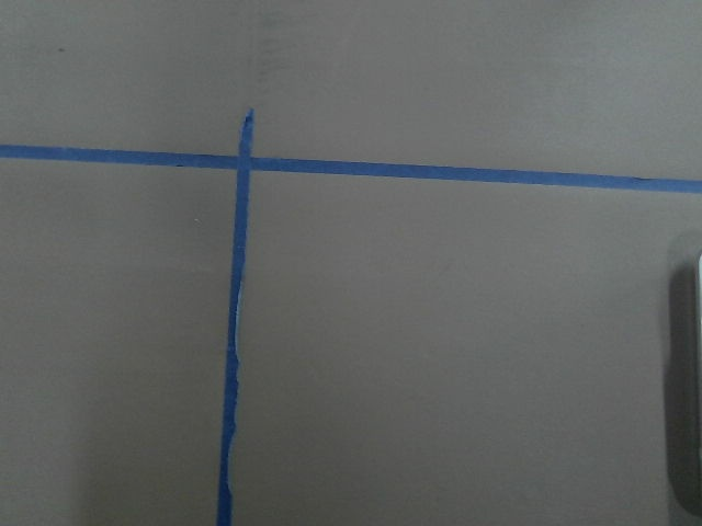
[INFO] sensor-to-spot at pixel x=410, y=178 distance: 39 cm
[INFO] camera-to-spot at pixel x=431, y=18 distance: 40 cm
[INFO] the spot at pixel x=292, y=393 camera distance: 37 cm
[INFO] the spot at pixel x=113, y=304 depth value: 37 cm
